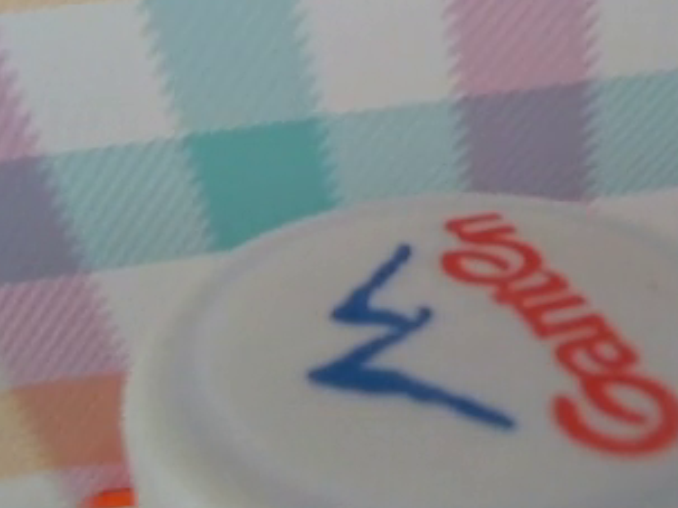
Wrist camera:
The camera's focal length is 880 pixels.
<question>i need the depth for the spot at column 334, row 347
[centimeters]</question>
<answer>6.2 cm or so.</answer>
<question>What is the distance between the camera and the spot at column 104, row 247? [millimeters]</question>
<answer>It's about 614 mm away.</answer>
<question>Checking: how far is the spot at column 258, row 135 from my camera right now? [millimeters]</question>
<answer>That's 573 mm.</answer>
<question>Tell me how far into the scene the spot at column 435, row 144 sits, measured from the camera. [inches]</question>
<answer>22.8 in from the camera.</answer>
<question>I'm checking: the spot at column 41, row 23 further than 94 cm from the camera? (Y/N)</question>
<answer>N</answer>
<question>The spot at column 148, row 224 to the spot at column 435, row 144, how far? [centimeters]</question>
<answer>Roughly 19.7 cm in a straight line.</answer>
